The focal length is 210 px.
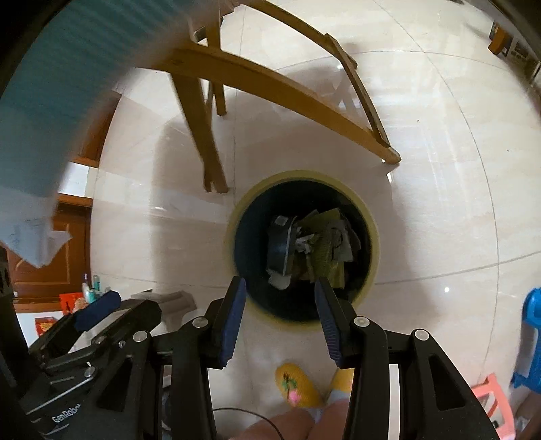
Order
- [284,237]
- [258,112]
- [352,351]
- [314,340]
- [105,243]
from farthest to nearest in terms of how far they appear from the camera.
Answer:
[105,243]
[258,112]
[314,340]
[284,237]
[352,351]

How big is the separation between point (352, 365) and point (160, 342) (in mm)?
77

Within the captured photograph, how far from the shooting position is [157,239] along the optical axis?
70.8 centimetres

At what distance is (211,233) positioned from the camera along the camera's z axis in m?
0.60

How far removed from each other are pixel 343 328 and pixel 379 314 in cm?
42.1

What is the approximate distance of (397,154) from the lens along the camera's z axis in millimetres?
405

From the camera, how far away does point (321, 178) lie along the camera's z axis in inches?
11.15

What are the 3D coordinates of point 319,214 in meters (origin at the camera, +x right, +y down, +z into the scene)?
(0.074, -0.030, 0.378)

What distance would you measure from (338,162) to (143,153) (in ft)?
2.94

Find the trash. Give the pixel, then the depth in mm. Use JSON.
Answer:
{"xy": [310, 246], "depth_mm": 397}

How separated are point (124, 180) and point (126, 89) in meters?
1.08

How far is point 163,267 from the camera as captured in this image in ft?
2.24

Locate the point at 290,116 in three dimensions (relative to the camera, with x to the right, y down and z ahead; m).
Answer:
(0.033, -0.332, 0.543)

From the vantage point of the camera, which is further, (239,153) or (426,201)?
(239,153)

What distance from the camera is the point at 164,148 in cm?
74.3

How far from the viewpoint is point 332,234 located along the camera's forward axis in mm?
381

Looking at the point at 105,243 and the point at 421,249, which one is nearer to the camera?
the point at 421,249

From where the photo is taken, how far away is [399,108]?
423mm
